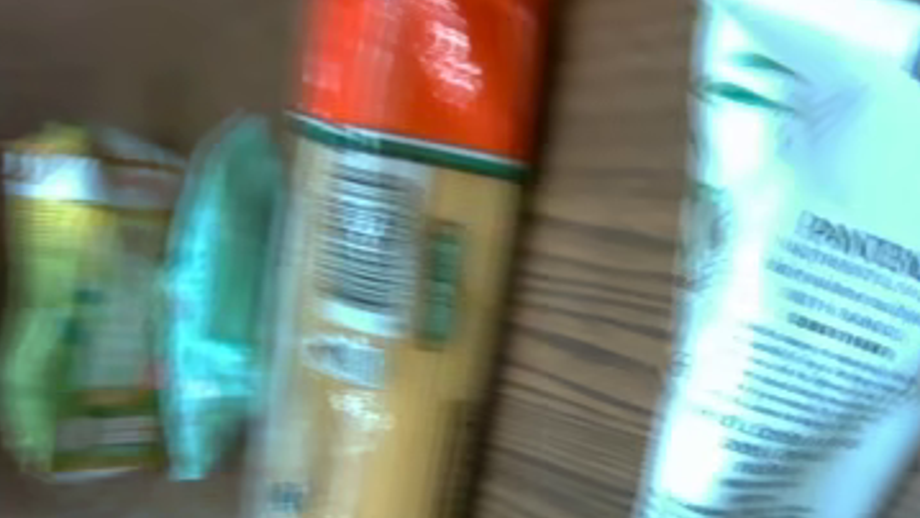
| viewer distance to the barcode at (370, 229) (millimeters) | 212 |
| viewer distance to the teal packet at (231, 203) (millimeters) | 252 |
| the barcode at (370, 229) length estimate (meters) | 0.044 |
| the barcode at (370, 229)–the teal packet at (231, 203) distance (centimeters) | 6.6 |
